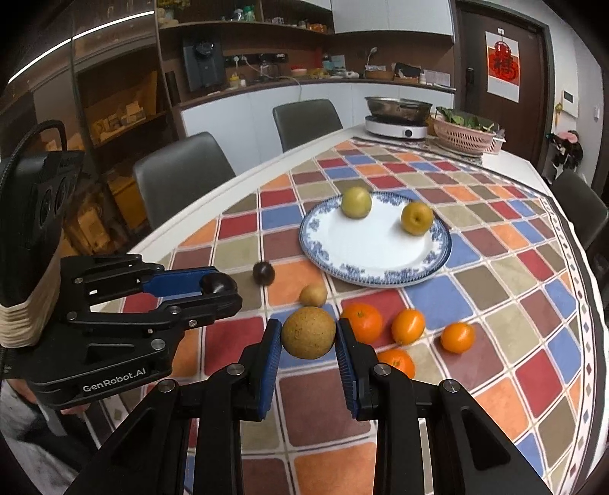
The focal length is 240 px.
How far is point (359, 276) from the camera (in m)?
0.259
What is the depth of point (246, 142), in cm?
108.7
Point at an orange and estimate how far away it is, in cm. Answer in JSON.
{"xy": [364, 318], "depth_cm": 19.7}
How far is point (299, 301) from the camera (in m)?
0.258
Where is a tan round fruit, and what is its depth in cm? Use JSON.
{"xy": [309, 330], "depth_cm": 10.3}
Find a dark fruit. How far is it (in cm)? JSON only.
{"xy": [263, 272], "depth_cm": 26.9}
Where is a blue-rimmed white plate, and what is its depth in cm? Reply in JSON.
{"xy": [371, 251], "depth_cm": 30.1}
